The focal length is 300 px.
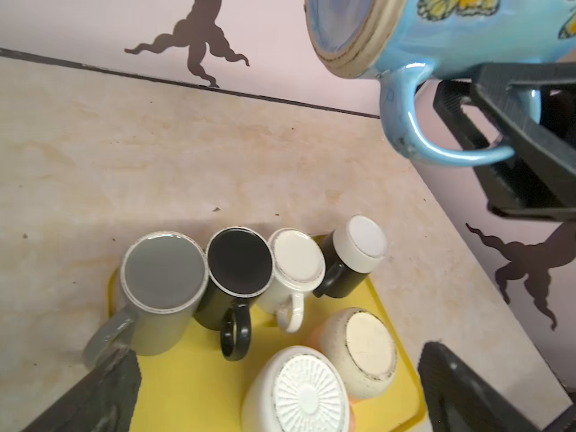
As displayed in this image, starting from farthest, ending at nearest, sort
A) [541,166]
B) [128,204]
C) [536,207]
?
[128,204] → [536,207] → [541,166]

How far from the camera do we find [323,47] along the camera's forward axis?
0.145 m

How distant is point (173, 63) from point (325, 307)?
1.754 feet

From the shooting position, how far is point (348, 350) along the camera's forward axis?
1.072 ft

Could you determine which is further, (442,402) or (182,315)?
(182,315)

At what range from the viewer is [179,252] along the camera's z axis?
11.23 inches

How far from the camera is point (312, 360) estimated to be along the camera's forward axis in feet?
1.023

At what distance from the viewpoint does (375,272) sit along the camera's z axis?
54.2cm

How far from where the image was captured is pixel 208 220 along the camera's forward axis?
1.489ft

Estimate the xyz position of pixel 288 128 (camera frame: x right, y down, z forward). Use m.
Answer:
(0.000, -0.187, 0.671)

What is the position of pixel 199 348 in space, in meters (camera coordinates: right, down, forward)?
(-0.103, 0.142, 0.355)

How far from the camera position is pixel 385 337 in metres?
0.356

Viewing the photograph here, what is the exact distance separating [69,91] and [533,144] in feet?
1.965

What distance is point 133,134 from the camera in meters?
0.481

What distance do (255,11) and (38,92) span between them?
411 millimetres

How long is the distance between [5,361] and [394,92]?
0.386m

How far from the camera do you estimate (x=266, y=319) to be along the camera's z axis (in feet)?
1.340

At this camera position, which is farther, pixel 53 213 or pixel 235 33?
pixel 235 33

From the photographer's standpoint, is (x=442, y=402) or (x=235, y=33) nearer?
(x=442, y=402)

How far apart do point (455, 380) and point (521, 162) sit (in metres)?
0.130

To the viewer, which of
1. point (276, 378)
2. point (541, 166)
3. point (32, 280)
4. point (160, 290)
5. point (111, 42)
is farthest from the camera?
point (111, 42)

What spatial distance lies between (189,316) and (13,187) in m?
0.287

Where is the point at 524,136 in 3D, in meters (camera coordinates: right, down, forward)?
(0.107, -0.034, 0.139)
